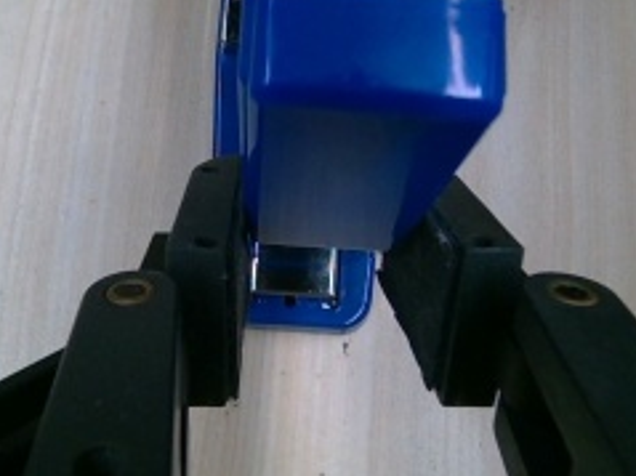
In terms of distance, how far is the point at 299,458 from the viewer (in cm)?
17.3

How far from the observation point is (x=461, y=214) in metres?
0.086

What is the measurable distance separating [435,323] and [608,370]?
0.084 feet

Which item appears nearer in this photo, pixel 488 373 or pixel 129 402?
pixel 129 402

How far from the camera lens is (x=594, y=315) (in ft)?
0.237

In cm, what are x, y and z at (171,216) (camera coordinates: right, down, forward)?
(-4.7, -0.7, 18.1)

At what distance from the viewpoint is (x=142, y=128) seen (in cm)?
18.5

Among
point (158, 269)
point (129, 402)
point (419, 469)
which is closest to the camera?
point (129, 402)

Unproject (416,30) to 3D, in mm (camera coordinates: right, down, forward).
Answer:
(10, -21, 58)

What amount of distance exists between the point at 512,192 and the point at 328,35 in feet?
0.485

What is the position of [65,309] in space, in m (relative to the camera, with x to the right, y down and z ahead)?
(-0.078, 0.022, 0.175)

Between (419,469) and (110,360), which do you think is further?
(419,469)

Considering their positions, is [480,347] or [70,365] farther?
[480,347]

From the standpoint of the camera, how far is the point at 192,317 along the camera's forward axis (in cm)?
7.8

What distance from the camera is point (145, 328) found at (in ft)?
0.219

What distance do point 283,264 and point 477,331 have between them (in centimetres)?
8.8

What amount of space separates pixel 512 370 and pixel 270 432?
0.109m

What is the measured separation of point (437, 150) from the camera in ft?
0.218

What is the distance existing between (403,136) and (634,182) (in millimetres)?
163

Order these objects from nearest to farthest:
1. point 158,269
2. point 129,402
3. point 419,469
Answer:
point 129,402 < point 158,269 < point 419,469

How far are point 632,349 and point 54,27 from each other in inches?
7.64

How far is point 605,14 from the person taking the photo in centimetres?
20.6

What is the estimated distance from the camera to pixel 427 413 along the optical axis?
0.584 ft
